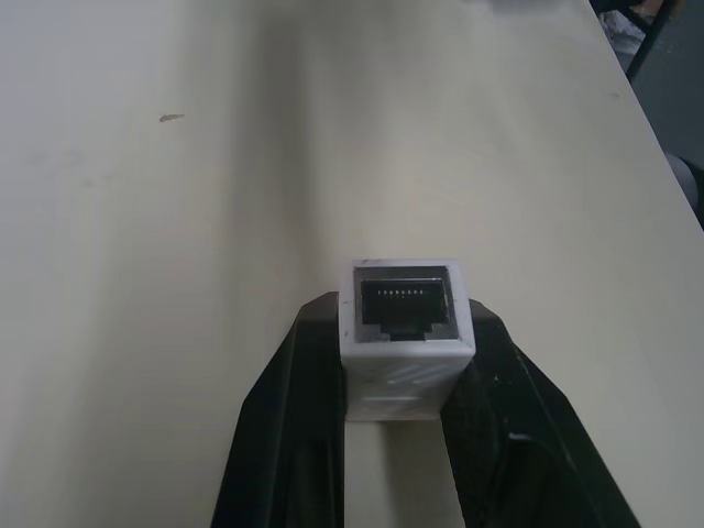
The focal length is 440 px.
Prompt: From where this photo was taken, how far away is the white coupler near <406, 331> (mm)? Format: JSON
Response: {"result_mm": 69}

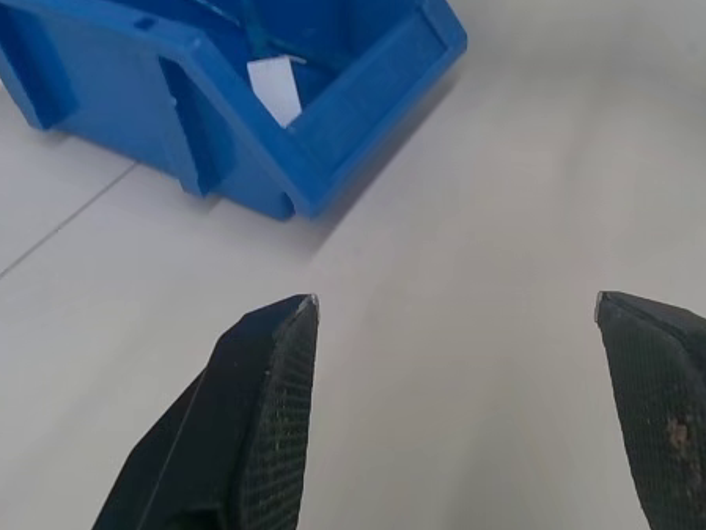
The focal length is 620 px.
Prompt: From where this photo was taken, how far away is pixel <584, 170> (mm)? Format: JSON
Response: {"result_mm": 257}

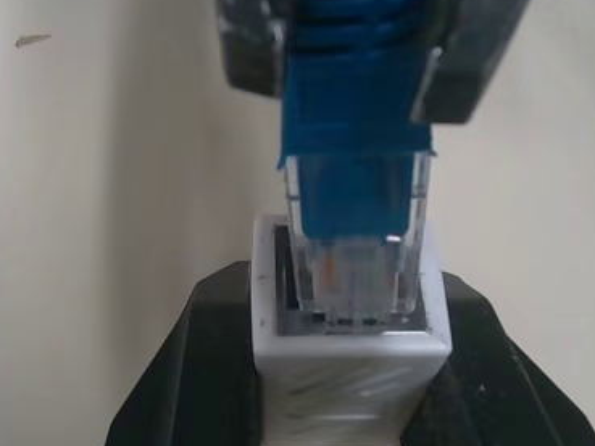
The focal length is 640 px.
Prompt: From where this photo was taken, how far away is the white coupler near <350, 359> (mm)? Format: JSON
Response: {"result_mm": 67}

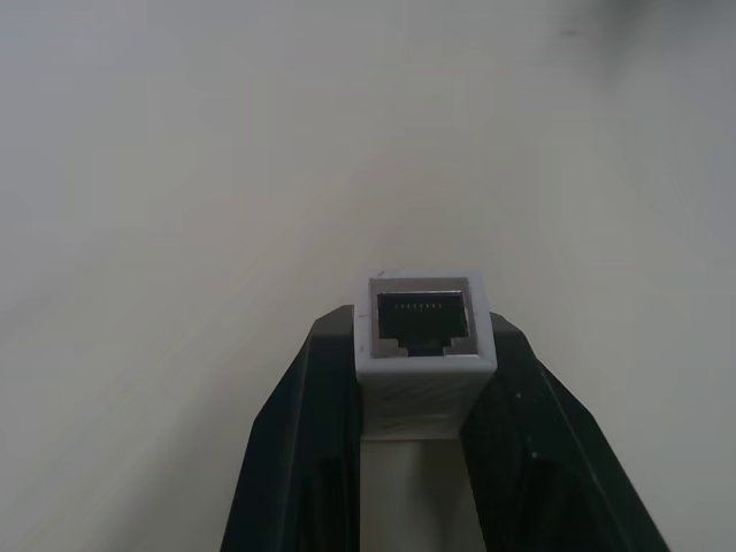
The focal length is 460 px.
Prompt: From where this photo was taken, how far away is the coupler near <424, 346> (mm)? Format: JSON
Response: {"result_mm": 69}

